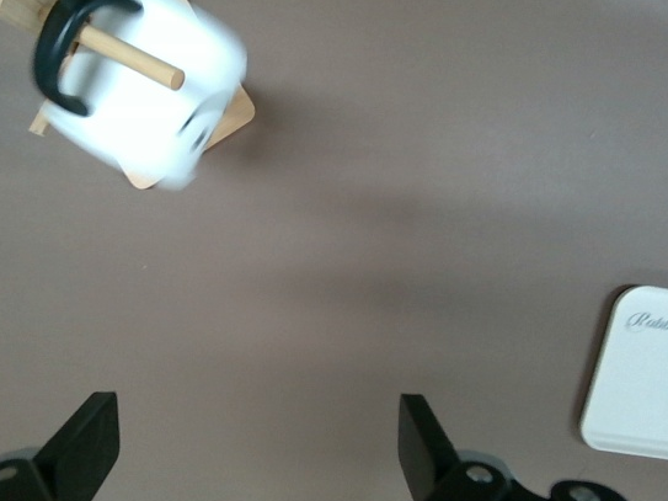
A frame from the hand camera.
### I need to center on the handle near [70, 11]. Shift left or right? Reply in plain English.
For alignment with the handle near [70, 11], the direction of travel is left.

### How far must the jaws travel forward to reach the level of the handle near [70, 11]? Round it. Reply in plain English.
In the pointing direction, the distance still to close between the jaws and the handle near [70, 11] is 0.06 m.

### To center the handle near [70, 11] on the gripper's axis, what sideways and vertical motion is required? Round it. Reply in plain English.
The in-plane displacement from the gripper axis to the handle near [70, 11] amounts to 0.09 m left and 0.16 m up.

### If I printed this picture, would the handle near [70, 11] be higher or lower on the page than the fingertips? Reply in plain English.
The handle near [70, 11] is higher in the picture.

